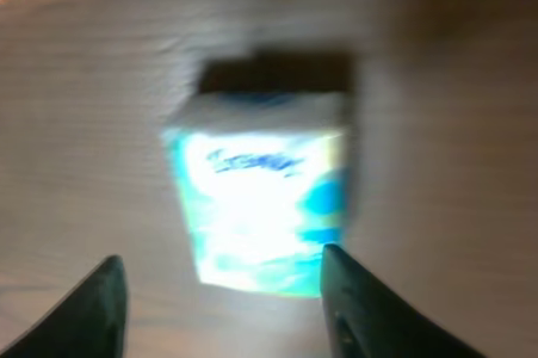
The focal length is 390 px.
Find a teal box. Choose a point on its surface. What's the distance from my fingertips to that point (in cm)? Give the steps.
Where the fingertips would meet: at (213, 283), depth ≈ 9.5 cm
Teal box: at (261, 197), depth ≈ 11.4 cm
Ahead = object depth − fingertip depth = 11.4 − 9.5 = 1.9 cm
Right of the fingertips ≈ 1.4 cm
Down from the fingertips ≈ -1.8 cm
Straight-line distance = √(ahead² + right² + down²) = √(1.9² + 1.4² + (-1.8)²) = 3.0 cm
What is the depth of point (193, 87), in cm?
13.5
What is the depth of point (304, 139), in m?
0.102
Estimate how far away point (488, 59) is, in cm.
10.5
